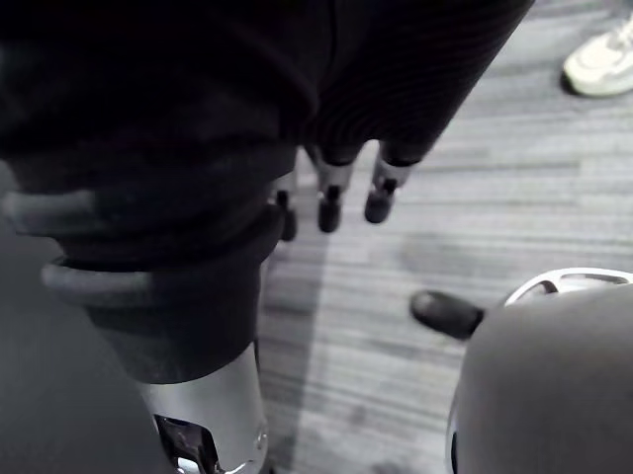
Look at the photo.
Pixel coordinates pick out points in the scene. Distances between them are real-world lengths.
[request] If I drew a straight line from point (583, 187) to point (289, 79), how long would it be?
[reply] 64.4 cm
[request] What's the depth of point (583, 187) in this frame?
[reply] 49.7 cm
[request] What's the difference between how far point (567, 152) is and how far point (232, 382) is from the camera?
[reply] 43.5 cm
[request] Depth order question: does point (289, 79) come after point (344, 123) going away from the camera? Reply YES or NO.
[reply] NO
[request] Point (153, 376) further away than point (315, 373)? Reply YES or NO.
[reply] NO
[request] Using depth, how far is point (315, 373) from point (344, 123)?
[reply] 59.3 cm
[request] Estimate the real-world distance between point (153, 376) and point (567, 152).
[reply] 68.7 cm
